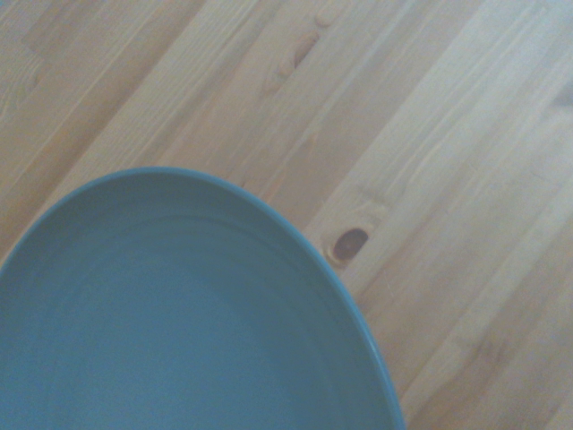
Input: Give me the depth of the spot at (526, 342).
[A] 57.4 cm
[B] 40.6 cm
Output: B
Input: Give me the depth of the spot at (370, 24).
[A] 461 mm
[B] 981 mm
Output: A
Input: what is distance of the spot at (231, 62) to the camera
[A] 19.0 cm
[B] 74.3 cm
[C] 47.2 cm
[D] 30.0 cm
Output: C
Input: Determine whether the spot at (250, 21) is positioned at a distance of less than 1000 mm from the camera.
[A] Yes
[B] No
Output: A
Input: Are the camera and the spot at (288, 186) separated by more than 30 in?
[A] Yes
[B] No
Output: B
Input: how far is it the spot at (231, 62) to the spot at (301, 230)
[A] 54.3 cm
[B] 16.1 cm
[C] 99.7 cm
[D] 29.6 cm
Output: B
